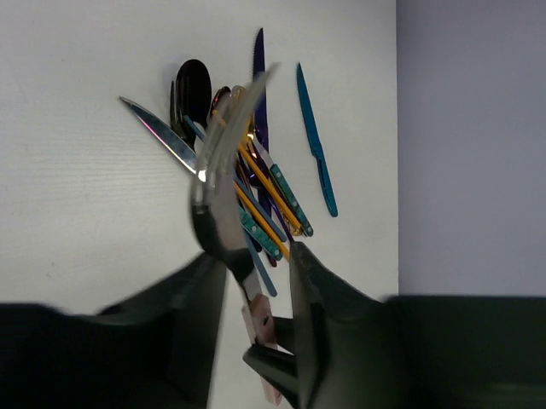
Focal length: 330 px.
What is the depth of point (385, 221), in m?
0.613
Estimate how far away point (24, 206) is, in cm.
21.7
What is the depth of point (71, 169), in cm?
23.6
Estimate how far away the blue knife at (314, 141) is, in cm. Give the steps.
Physical span ≈ 20.0 cm
Edges: (297, 73), (334, 217)
Span in pixels = sqrt((334 - 297)^2 + (217 - 73)^2) = 149 px
Distance = focal length * physical span / span in pixels = 330 * 20.0 / 149 = 44.3 cm
